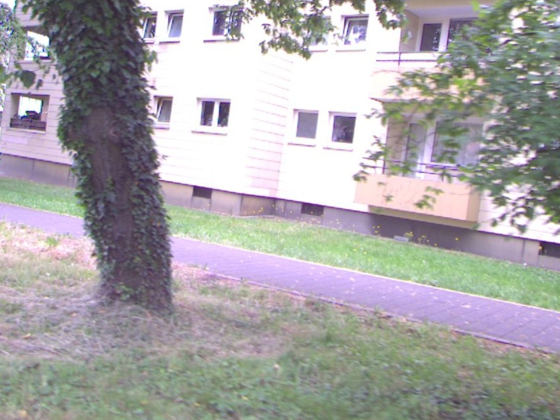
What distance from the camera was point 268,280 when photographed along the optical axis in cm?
868

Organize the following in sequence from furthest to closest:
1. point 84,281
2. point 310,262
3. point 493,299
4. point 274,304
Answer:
point 310,262, point 493,299, point 274,304, point 84,281

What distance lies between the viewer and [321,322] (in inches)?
264

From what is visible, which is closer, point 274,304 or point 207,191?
point 274,304

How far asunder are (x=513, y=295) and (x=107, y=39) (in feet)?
22.8

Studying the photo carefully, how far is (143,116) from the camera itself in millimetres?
5241

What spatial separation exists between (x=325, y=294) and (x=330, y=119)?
1194cm

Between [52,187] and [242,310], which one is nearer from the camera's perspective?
[242,310]

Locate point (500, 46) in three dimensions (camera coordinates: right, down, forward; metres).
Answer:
(1.39, -1.00, 4.38)

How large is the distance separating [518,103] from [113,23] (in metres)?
2.97

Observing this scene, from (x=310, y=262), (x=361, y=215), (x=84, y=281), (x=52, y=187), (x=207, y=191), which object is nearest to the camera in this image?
(x=84, y=281)

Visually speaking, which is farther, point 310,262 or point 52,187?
point 52,187

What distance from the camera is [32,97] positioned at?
92.5 feet

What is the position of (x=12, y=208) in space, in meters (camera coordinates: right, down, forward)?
(-5.66, -0.04, 14.21)

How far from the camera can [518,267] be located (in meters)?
13.9

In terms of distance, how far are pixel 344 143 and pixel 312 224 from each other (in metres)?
2.51

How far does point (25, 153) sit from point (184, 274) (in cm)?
2012

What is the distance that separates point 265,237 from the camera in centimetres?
1428

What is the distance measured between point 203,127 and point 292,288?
13.2m

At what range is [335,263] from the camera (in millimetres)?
11055

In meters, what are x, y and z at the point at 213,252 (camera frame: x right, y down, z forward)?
(-1.06, 0.64, 10.69)

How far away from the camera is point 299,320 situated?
653 cm

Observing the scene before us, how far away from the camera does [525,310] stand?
8704 mm
